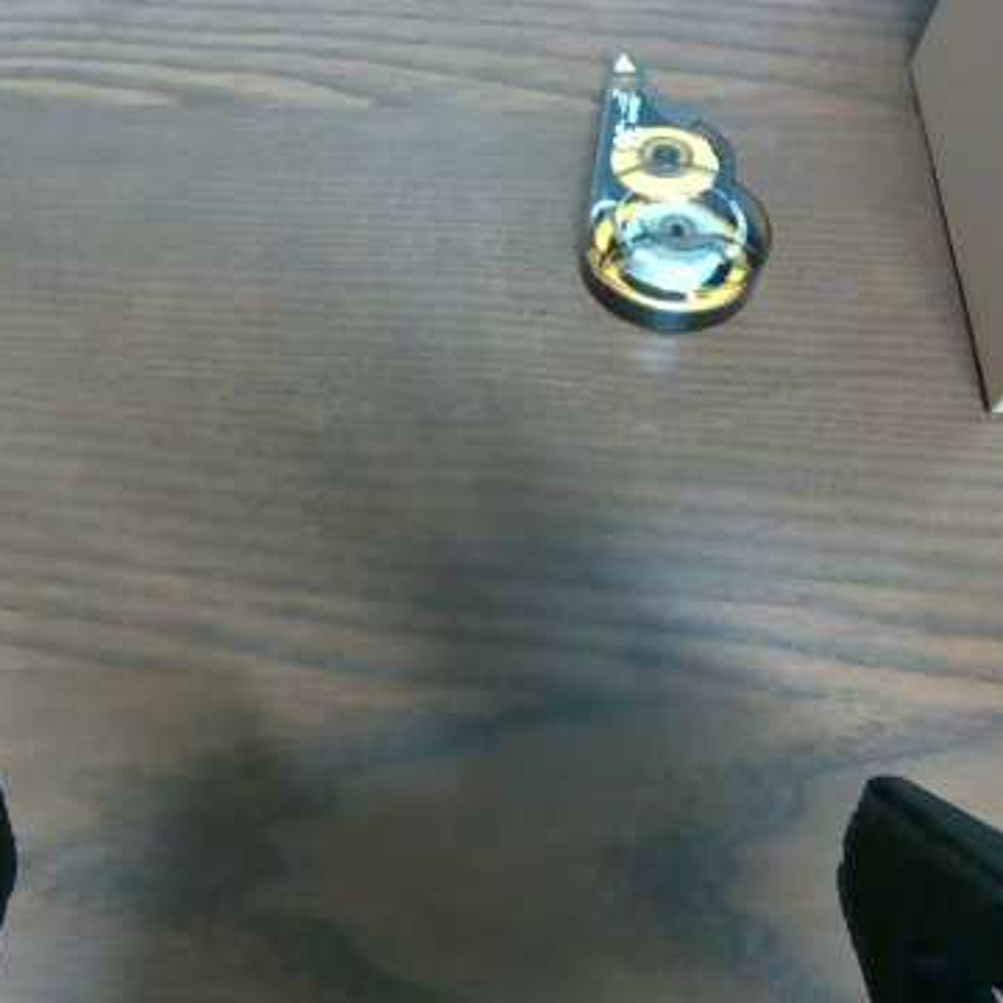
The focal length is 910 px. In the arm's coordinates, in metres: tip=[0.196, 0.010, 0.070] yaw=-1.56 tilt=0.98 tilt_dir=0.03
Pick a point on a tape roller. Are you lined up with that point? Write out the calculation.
Tape roller: pixel (675, 240)
Spot straight below the gripper: (422, 908)
Error right in the image ≈ 0.063 m
Error up in the image ≈ 0.154 m
Image right, in the arm's axes = (cos(yaw), sin(yaw)) = (cos(-1.56), sin(-1.56)) = (0.011, -1.000)
Image up, in the arm's axes = (-sin(yaw), cos(yaw)) = (1.000, 0.011)
Move = error right × image right + error up × image up = 0.063 × (0.011, -1.000) + 0.154 × (1.000, 0.011) = (0.155, -0.061) m
Goal = tip + move = (0.196, 0.010) + (0.155, -0.061) = (0.351, -0.051) m
Length of the move = √(0.155² + (-0.061)²) = 0.167 m
Lined up (within 0.02 m)? 0.167 ≥ 0.02, so no
